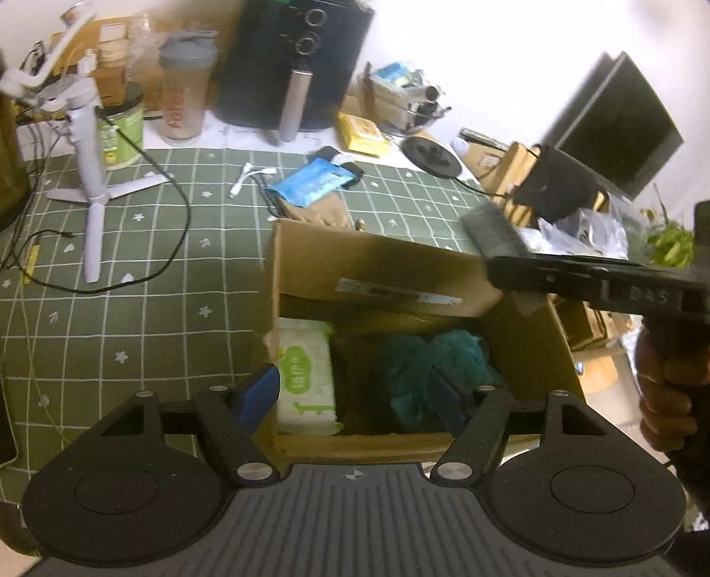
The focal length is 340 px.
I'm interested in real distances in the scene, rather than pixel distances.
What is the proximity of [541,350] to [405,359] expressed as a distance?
13.7 cm

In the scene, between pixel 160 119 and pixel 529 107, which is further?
pixel 529 107

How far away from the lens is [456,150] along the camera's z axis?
1.00m

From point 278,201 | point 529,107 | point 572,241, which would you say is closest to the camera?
point 278,201

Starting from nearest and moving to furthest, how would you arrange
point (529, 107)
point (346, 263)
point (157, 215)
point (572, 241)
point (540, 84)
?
point (346, 263) < point (157, 215) < point (572, 241) < point (540, 84) < point (529, 107)

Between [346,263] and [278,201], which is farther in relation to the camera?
[278,201]

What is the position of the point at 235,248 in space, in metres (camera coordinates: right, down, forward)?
(-0.152, -0.051, 0.409)

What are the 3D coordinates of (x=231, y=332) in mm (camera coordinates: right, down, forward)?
(-133, 47, 345)

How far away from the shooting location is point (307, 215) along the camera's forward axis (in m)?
0.45

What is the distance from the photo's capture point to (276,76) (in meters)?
0.48

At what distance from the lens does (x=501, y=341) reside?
336 mm

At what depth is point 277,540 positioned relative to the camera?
4.2cm

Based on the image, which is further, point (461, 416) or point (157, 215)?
point (157, 215)

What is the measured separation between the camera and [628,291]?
0.11 meters

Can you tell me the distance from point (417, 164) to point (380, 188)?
163mm

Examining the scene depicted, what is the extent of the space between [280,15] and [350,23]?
0.390 feet

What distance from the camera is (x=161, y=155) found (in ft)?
1.51

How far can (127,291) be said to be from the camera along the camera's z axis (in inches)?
12.68

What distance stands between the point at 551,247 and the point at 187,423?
86.3 centimetres

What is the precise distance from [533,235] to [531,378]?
55.2 cm

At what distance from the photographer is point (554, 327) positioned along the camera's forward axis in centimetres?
28.2

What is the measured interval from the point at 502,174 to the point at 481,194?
85 mm

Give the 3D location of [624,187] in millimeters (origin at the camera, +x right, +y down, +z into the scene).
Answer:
(1483, -562, 1351)
